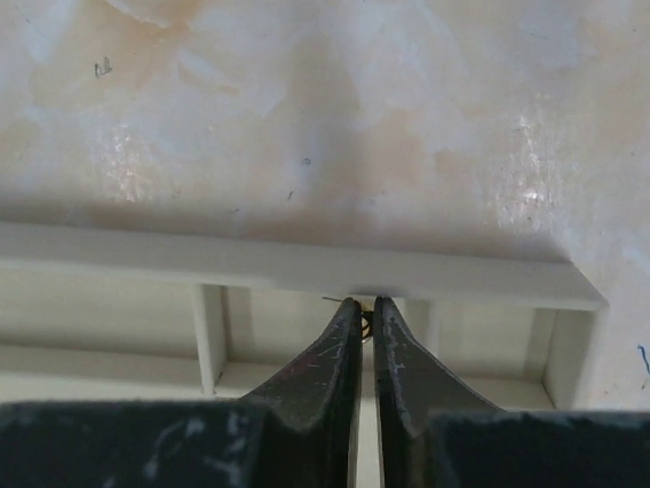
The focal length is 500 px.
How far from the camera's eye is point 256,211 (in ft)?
0.539

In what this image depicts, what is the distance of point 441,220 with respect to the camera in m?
0.158

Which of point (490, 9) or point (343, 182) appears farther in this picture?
point (343, 182)

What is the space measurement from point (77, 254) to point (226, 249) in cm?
4.4

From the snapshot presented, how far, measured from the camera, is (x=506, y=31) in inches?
5.37

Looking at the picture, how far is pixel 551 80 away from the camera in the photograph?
139 millimetres

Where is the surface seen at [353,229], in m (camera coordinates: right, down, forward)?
(0.010, -0.005, 0.163)

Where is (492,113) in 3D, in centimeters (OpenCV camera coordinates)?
(5.1, -3.9, 14.5)

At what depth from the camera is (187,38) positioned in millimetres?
148

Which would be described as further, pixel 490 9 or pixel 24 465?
pixel 490 9

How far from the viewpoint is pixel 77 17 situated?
150mm

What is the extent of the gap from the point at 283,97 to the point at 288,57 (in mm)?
12

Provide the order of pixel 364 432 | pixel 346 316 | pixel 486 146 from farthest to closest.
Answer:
pixel 486 146 → pixel 346 316 → pixel 364 432

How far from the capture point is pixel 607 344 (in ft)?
0.547

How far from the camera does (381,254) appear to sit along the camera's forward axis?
0.530 ft

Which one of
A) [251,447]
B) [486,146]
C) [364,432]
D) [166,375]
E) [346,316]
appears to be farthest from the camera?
[166,375]

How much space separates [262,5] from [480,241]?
97 mm

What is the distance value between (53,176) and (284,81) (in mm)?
81

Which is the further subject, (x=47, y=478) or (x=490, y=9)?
(x=490, y=9)

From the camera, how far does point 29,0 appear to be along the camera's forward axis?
0.491 ft

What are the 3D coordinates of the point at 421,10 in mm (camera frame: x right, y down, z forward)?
(28, -66, 138)

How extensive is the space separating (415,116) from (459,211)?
0.033m
